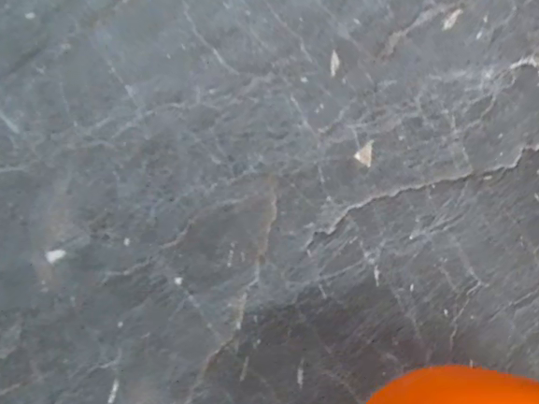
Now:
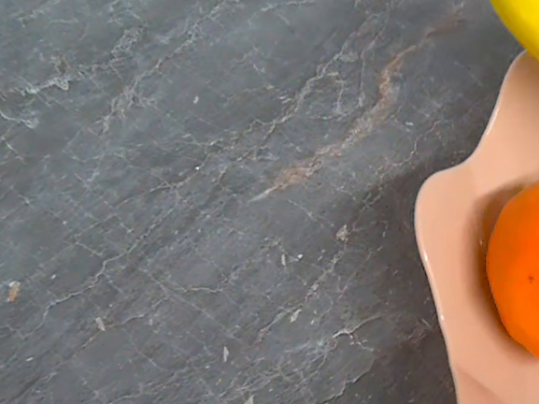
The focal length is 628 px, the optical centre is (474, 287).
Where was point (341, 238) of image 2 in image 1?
out of view
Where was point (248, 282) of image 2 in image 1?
out of view
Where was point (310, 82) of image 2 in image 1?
out of view
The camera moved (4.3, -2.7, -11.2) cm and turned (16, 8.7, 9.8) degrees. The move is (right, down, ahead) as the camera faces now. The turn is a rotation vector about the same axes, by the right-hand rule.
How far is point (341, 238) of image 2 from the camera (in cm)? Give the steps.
Same point in image 1: out of view, so can't triangulate
Depth ≈ 31.0 cm
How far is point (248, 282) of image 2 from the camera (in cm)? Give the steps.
Same point in image 1: out of view, so can't triangulate
Depth ≈ 29.2 cm
